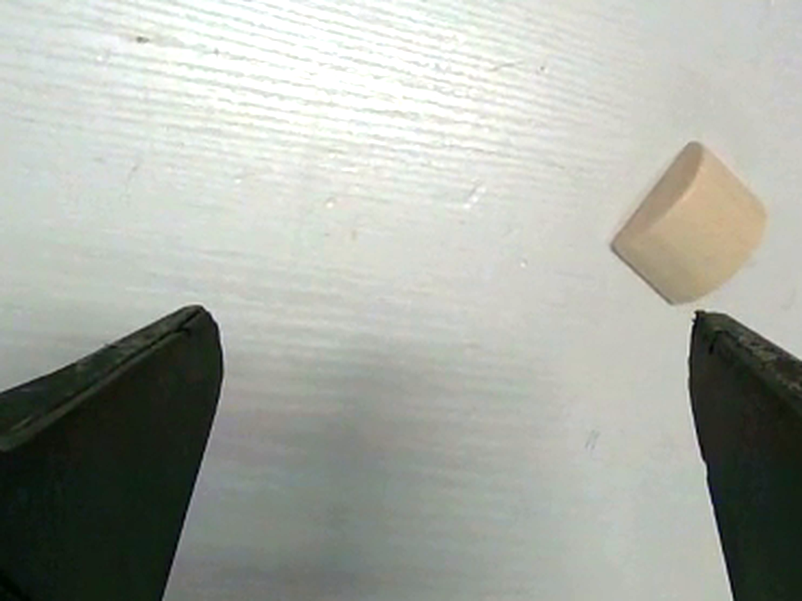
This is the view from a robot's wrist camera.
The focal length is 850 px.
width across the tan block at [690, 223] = 41 millimetres.
